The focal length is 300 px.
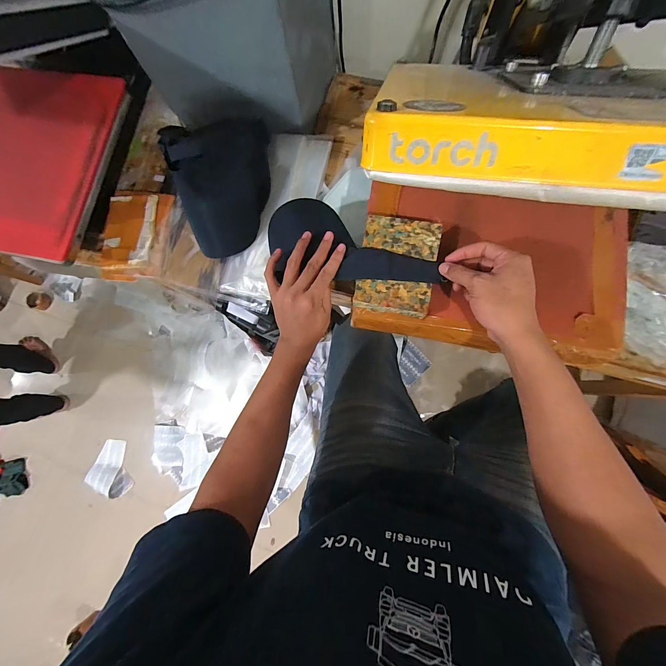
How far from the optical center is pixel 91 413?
1351mm

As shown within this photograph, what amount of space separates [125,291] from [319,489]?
1.314 metres

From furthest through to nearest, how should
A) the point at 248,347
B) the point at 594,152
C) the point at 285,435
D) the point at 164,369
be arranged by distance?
the point at 164,369 → the point at 248,347 → the point at 285,435 → the point at 594,152

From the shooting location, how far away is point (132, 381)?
4.579ft

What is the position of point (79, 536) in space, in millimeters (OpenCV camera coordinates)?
(-1180, 946, 1406)

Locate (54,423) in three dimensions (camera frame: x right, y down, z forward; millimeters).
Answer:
(-1204, 389, 1308)

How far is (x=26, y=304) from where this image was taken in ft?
4.576

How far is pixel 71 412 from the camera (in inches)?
52.80

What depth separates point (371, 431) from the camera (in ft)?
1.725

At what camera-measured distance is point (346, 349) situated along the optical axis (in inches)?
24.84

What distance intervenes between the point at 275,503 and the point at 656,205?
1.357 metres

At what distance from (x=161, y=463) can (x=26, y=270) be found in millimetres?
1044

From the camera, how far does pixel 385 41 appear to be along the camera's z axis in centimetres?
61.8

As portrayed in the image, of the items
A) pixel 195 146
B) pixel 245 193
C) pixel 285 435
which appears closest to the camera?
pixel 285 435

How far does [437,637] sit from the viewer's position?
0.780ft

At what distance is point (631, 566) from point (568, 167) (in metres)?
0.338

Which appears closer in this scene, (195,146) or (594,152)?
(594,152)

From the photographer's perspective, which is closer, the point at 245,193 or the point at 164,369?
the point at 245,193

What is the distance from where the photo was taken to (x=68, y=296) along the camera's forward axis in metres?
1.399

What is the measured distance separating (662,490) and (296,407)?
1.093m

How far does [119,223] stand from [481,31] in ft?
2.416

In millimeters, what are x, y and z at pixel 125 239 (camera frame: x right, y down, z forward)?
(-423, -190, 616)

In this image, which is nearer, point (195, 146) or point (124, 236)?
point (195, 146)
